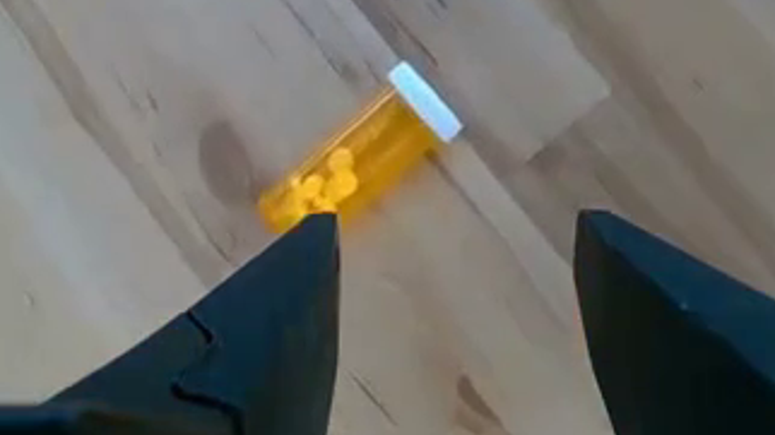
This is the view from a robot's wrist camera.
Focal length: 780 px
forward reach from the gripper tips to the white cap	5 in
